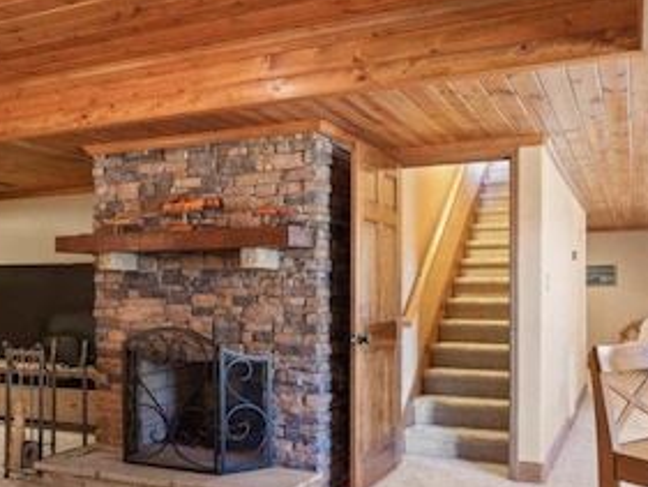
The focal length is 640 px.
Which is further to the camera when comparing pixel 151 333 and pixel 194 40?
pixel 151 333

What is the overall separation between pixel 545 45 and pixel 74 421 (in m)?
4.72

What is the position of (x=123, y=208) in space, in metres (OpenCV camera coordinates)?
(-1.27, -0.20, 4.25)

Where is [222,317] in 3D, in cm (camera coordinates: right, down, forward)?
(-60, 46, 389)

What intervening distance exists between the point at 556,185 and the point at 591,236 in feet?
18.1

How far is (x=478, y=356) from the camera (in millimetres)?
5207

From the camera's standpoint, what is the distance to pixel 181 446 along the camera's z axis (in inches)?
156

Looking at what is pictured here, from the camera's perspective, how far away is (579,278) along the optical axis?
21.4ft

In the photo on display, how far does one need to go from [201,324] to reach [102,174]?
48.4 inches

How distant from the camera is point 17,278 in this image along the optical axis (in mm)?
5881

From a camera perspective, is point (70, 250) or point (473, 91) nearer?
point (473, 91)

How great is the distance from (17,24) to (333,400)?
2489mm

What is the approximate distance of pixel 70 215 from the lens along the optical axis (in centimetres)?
635

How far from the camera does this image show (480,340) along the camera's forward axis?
5.42m

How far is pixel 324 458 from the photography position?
3.63 m

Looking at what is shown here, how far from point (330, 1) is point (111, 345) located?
2593 mm

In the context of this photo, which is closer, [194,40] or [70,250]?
[194,40]

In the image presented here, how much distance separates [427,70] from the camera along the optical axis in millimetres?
2867

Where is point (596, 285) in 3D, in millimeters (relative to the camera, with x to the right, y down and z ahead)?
(4165, 652, 9455)

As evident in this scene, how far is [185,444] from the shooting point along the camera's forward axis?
3.99 meters

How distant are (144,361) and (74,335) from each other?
1.78 meters
